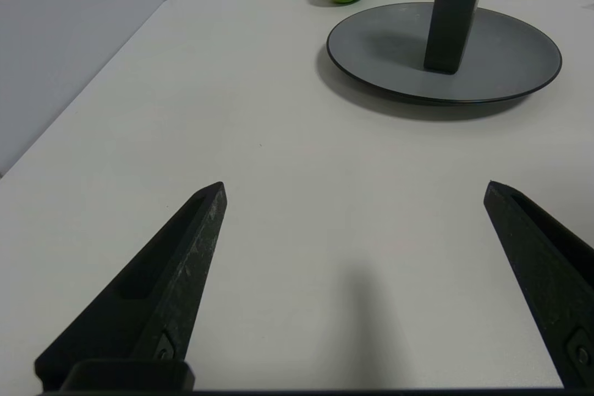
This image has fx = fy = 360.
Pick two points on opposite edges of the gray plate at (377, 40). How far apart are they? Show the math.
Actual span ≈ 21.8 cm
Edges: (327, 40), (560, 66)
Span in the image = √((560 - 327)² + (66 - 40)²) = 234 px
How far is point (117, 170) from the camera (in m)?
0.275
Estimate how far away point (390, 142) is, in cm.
28.6
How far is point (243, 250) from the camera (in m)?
0.221
